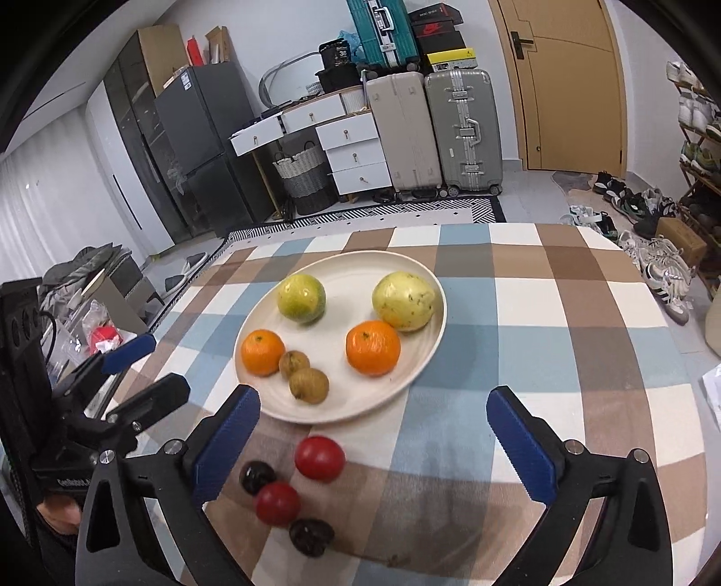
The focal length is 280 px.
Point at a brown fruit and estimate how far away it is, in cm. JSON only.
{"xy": [309, 385], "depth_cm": 18.9}
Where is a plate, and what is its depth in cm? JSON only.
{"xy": [349, 277], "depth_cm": 30.4}
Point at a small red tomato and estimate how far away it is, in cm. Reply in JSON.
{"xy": [319, 456], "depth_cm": 14.8}
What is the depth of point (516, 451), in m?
0.078
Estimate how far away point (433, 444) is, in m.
0.163
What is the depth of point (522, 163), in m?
1.549
